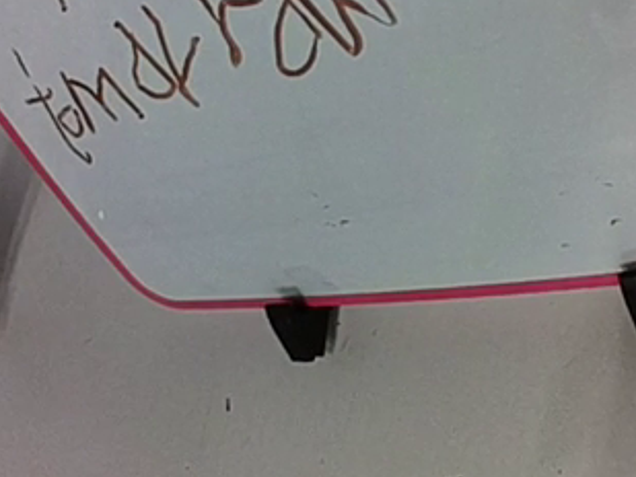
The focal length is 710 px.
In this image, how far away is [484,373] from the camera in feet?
0.931

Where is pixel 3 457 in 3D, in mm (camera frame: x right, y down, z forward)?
(-226, 159, 461)

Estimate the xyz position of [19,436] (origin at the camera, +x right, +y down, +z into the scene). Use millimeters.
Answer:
(-209, 140, 455)

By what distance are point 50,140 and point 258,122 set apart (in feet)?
0.383

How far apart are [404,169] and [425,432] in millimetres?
120

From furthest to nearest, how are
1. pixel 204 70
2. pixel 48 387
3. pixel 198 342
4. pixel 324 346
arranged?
1. pixel 48 387
2. pixel 198 342
3. pixel 324 346
4. pixel 204 70

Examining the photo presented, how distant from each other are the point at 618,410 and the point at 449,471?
74mm

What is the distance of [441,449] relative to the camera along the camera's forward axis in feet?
0.933

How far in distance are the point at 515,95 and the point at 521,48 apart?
0.67 inches

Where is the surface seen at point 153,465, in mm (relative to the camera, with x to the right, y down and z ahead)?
(-92, 126, 374)

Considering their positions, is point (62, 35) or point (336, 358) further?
point (336, 358)

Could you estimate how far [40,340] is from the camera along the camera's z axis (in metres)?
0.471

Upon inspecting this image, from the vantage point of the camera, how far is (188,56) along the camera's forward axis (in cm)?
23.3

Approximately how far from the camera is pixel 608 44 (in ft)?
0.569

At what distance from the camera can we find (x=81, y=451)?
413 millimetres

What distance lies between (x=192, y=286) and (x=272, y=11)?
176 mm

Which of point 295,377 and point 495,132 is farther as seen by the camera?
point 295,377

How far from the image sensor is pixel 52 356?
0.456 m

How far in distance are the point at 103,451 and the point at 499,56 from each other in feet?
1.083

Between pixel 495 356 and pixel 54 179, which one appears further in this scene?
pixel 54 179

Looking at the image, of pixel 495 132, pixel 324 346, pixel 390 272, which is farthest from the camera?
pixel 324 346

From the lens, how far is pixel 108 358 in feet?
1.383

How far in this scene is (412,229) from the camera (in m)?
0.258
